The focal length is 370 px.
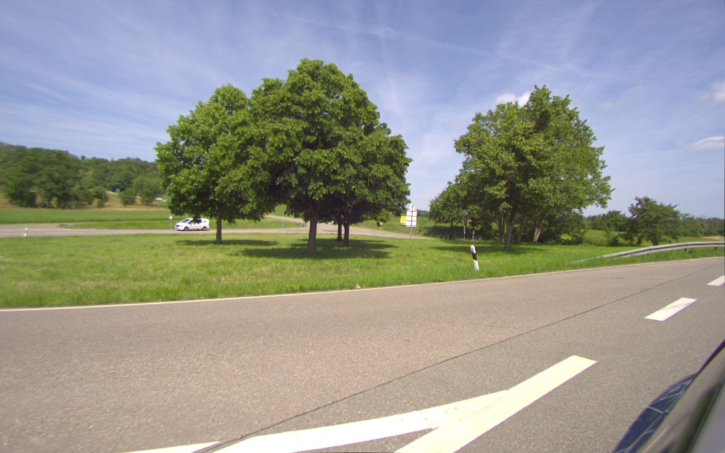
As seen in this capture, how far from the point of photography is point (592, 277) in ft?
36.5

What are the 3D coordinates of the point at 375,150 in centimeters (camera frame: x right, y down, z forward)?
(92, -366, 1974)

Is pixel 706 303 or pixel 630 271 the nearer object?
pixel 706 303

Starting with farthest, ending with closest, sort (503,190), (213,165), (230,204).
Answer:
(230,204), (213,165), (503,190)

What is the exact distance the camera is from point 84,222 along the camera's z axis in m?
56.9

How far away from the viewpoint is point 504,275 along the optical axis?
38.9 feet

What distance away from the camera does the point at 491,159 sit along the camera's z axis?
82.6 feet

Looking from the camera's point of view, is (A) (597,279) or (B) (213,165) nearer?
(A) (597,279)

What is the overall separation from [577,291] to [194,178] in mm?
26910

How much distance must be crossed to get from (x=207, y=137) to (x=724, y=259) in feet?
105

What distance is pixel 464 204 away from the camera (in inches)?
1154

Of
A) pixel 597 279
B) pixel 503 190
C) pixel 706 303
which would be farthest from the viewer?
pixel 503 190

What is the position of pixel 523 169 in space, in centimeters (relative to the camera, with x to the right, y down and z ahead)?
(1184, -359, 2671)

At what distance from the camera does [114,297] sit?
753 cm

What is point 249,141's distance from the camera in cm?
1834

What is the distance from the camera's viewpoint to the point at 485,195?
2733 centimetres

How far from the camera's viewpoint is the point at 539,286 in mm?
9536

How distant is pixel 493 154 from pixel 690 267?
13.4 meters

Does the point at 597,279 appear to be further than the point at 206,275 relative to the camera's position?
No

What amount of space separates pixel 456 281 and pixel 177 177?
83.5 feet

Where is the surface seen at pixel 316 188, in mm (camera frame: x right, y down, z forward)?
(-1870, -1458, 16910)

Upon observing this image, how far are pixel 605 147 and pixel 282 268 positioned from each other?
139 feet

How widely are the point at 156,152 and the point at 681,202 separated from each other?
6978 centimetres
